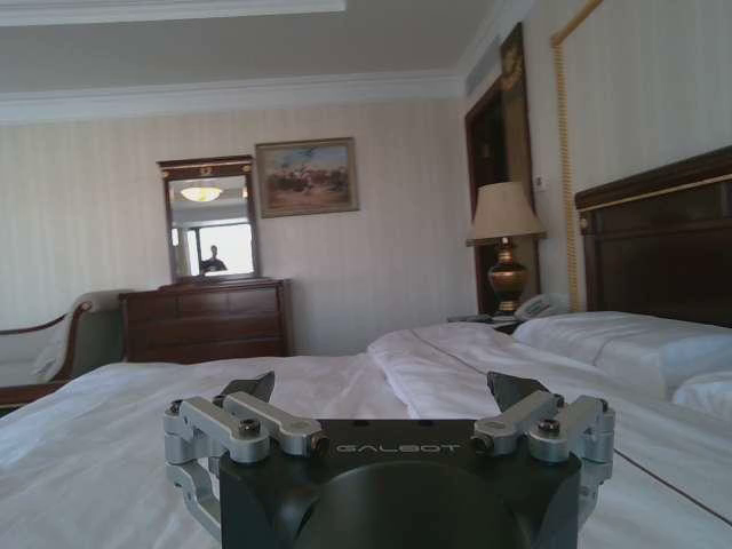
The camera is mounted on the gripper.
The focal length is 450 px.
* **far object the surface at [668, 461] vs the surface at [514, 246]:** the surface at [514, 246]
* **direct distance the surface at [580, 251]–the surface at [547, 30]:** 1.17 m
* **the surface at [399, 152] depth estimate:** 3.72 m
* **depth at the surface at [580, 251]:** 2.11 m
